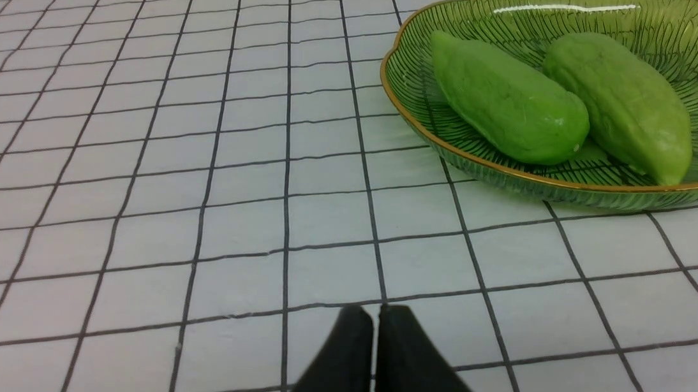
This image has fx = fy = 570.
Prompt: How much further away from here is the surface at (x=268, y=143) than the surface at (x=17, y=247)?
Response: 5.5 centimetres

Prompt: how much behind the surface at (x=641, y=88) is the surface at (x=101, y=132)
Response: 9.1 centimetres

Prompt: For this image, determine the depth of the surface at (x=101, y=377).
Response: 25.1 centimetres

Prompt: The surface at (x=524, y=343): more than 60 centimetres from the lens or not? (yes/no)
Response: no

